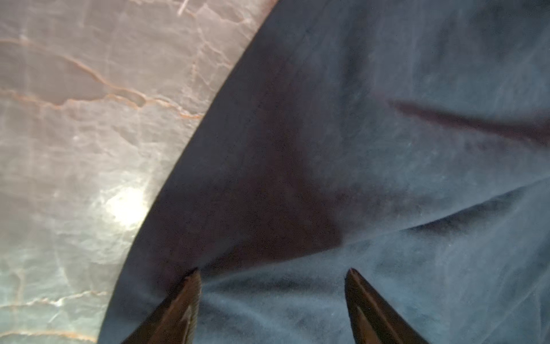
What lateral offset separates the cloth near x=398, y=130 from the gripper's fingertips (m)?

right by 0.066

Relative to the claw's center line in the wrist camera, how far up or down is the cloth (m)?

up by 0.060

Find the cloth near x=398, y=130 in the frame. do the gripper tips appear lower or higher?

Lower

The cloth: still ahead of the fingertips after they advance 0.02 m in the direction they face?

Yes

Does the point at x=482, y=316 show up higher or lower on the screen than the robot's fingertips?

Lower

